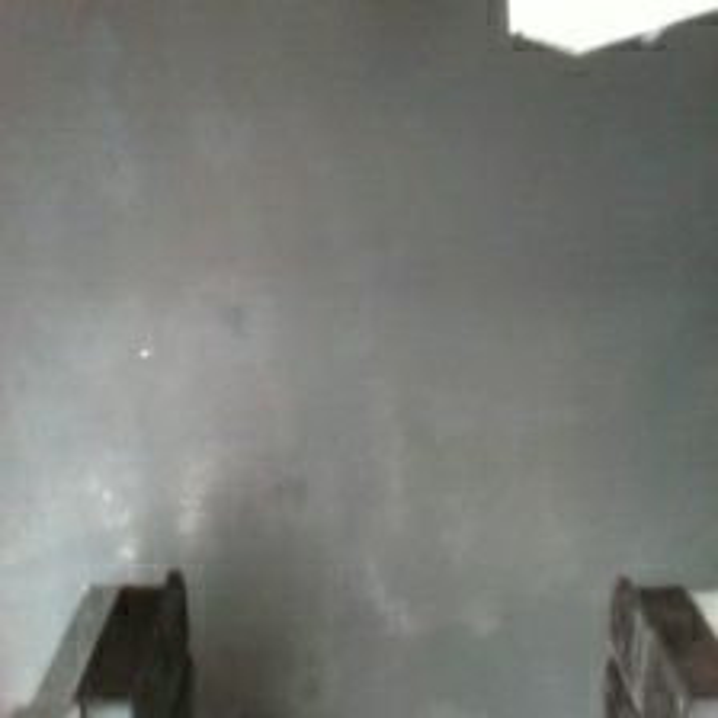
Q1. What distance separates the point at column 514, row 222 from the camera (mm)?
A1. 150 mm

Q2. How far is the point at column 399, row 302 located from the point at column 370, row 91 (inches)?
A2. 1.4 in

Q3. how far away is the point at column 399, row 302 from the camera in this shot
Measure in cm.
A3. 15.4 cm

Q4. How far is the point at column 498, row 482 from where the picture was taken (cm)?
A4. 16.9 cm

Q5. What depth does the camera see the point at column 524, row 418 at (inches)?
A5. 6.5 in

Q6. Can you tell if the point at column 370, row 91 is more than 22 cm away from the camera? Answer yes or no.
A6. no

